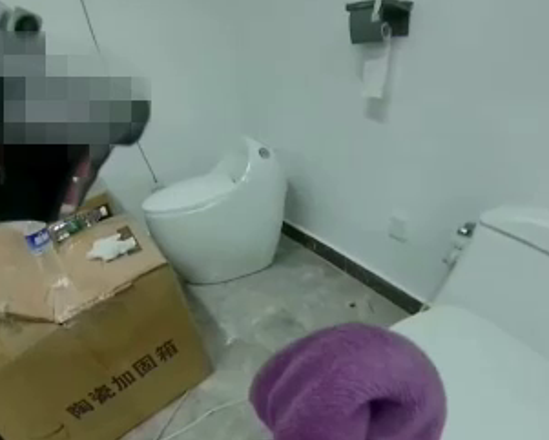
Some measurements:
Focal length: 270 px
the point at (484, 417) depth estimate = 24.2 cm
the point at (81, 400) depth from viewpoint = 56.8 cm
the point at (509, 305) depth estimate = 41.9 cm
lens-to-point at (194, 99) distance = 165.1 cm
